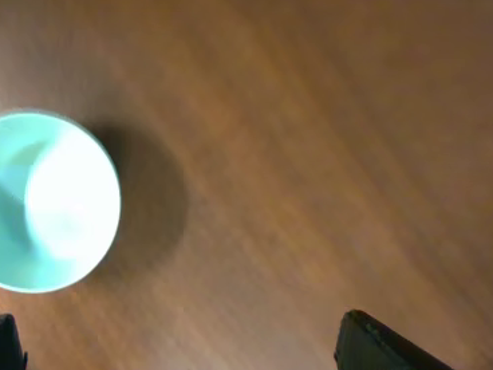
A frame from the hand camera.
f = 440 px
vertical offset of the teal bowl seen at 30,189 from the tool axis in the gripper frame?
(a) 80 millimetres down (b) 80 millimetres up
a

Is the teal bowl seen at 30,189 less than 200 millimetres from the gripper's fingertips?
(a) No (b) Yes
a

